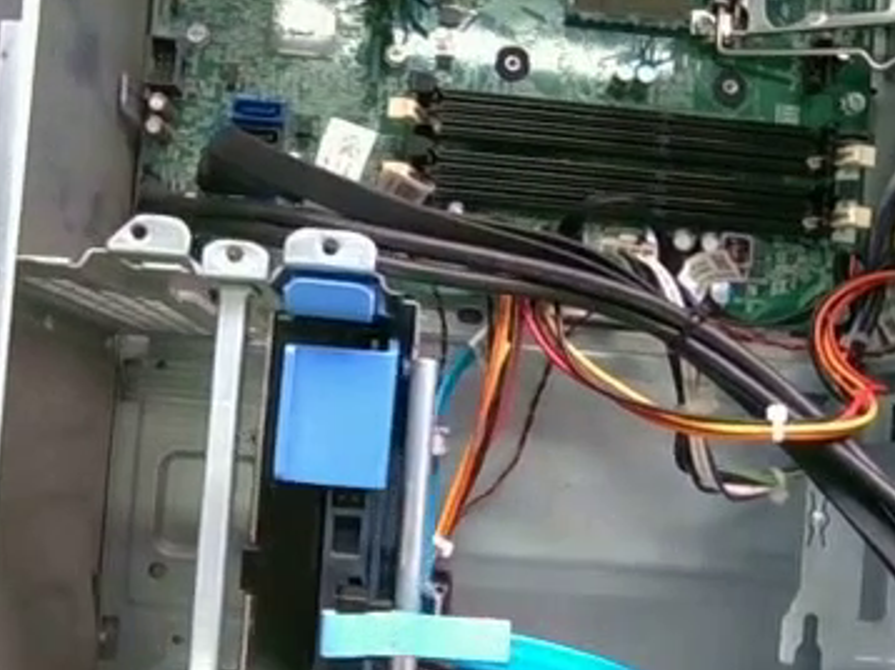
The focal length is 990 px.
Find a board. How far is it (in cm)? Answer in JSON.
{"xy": [263, 13], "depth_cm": 33.0}
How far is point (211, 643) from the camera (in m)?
0.191
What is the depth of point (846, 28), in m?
0.325
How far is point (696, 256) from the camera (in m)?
0.323
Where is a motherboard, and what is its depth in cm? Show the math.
Location: (451, 8)
Edges: (153, 8), (870, 74)
Size in the image = √((870 - 153)² + (74 - 8)²) = 720 px
True size ≈ 24.6 cm
Distance = focal length × true size / size in the image = 990 × 24.6 / 720 = 33.8 cm
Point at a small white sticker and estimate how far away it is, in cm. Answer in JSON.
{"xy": [346, 146], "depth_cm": 26.2}
